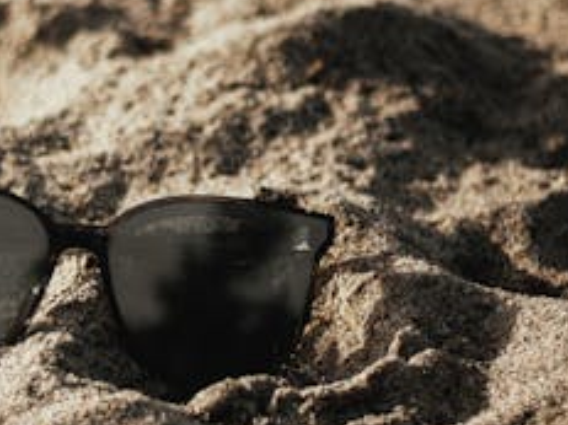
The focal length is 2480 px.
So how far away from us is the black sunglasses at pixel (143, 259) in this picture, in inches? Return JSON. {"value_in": 28.4}
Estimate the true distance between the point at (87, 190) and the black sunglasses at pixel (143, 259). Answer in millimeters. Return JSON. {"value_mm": 52}
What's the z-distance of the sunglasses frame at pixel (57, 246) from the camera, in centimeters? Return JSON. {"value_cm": 72.7}
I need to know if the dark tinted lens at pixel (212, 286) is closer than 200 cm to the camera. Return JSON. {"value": true}
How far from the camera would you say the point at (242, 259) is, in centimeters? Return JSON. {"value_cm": 72.4}
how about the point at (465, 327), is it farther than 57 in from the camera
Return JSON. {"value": false}
